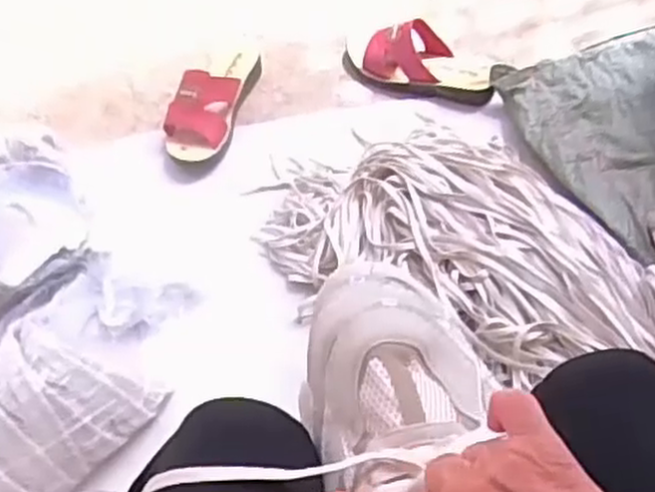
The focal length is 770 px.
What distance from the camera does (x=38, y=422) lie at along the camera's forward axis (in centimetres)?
75.5

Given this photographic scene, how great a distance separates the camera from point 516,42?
1178 mm

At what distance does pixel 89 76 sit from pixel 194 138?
0.243 metres

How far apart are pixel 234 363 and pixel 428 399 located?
55.6 centimetres

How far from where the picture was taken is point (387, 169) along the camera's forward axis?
0.934m

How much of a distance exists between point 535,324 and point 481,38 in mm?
571

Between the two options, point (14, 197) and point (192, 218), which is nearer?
point (14, 197)

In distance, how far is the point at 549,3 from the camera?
1211 millimetres

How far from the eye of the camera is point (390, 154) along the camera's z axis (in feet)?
3.123

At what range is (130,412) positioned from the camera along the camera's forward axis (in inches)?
32.58

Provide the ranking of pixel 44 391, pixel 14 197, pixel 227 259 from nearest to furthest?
pixel 44 391, pixel 14 197, pixel 227 259

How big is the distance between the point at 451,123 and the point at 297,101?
0.797 feet

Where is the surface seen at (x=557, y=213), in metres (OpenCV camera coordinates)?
(0.268, -0.038, 0.886)

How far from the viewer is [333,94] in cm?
116.2

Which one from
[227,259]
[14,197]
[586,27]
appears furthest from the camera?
[586,27]

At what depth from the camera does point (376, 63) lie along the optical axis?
1.135 m

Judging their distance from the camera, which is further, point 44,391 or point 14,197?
point 14,197

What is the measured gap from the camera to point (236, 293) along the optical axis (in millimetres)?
963

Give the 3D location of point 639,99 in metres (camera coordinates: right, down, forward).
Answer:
(0.443, -0.208, 1.080)

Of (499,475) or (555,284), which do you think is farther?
(555,284)

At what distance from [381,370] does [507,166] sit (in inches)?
22.04

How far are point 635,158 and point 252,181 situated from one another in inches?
20.15

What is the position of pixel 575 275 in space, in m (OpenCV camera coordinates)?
(0.271, 0.033, 0.829)
